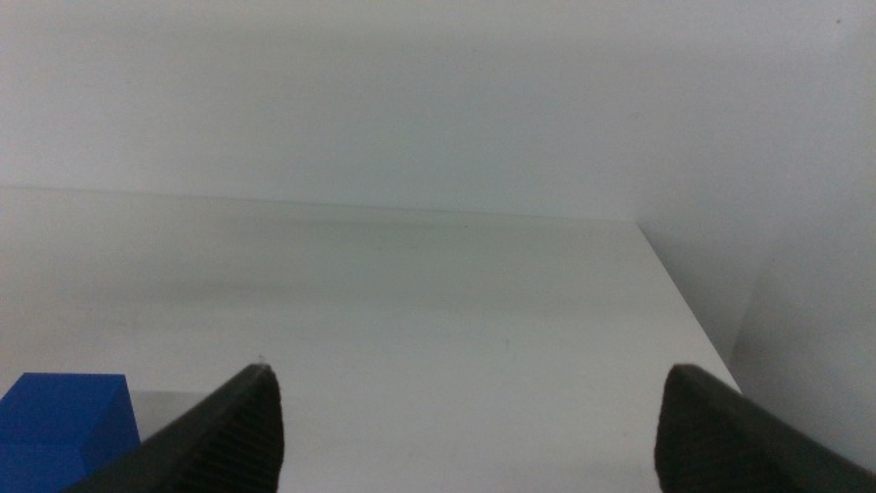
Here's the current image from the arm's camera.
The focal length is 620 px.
Question: What move do the gripper fingers need, in their own frame, to reach the blue cube in inches? Answer in a sentence.
Answer: Relative to the gripper's fingertips, the blue cube is positioned 6.7 in to the left, 3.9 in down and 5.2 in forward.

